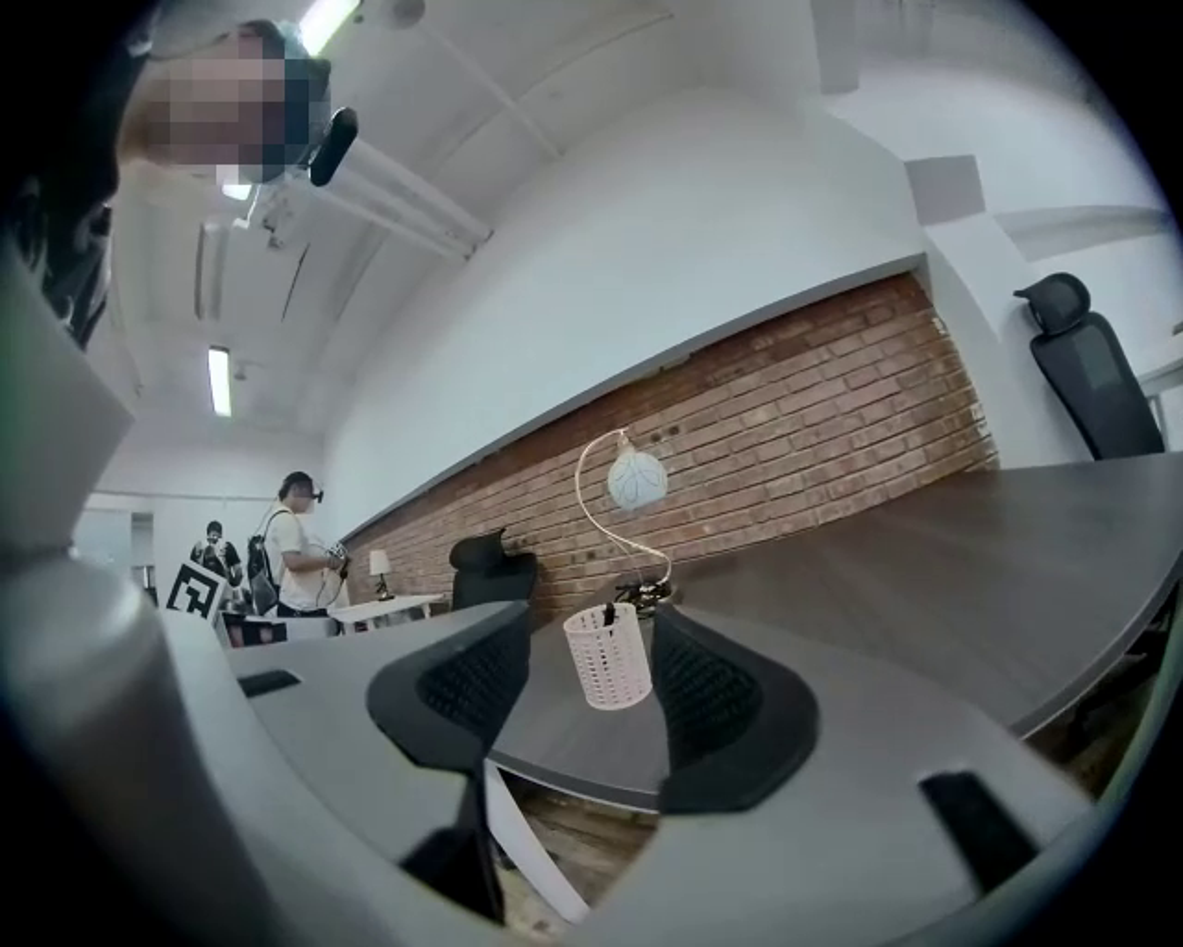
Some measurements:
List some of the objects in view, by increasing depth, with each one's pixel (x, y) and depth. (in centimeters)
1. white table lamp: [636, 479], 57.1 cm
2. white globe lamp: [636, 479], 57.1 cm
3. black office chair: [485, 574], 118.9 cm
4. white table lamp: [379, 563], 170.6 cm

